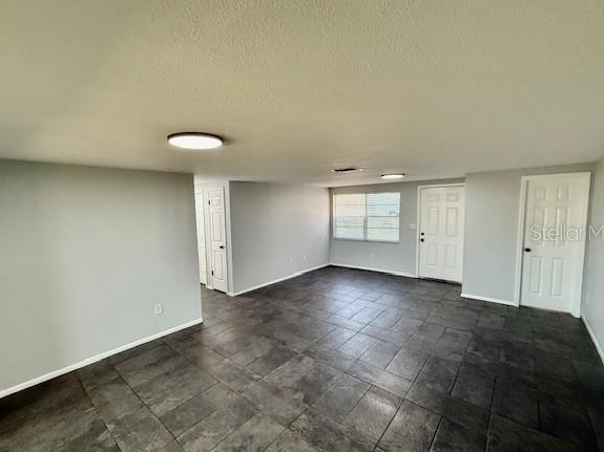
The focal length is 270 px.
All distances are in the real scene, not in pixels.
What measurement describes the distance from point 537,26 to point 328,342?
322 centimetres

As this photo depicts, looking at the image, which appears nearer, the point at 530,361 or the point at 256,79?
the point at 256,79

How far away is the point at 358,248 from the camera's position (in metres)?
7.03

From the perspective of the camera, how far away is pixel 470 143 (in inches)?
91.3

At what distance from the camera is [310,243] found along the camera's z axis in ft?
22.5

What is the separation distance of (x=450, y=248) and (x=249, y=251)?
13.5ft

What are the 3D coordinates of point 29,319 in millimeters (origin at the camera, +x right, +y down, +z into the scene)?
(-2657, 914, 2527)

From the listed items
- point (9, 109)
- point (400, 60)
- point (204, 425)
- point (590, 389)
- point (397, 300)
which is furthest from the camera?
point (397, 300)

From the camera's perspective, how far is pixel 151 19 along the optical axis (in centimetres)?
73

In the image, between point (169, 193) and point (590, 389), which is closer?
point (590, 389)

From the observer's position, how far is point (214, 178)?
182 inches

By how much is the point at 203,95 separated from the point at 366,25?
754 mm

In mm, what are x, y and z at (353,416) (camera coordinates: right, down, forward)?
(405, 1522, 2132)

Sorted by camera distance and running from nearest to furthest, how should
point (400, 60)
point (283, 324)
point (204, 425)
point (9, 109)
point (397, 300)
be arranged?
point (400, 60), point (9, 109), point (204, 425), point (283, 324), point (397, 300)

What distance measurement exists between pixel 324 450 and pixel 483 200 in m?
4.36

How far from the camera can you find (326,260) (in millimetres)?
7476

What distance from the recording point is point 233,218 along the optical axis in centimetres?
500

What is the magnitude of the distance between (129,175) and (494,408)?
169 inches

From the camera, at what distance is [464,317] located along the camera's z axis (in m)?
4.02

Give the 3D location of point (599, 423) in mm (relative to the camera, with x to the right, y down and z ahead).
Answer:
(2220, 1481, 2072)

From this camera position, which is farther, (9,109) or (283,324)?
(283,324)

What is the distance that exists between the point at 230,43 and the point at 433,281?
6071 millimetres

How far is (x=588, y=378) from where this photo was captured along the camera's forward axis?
2609mm
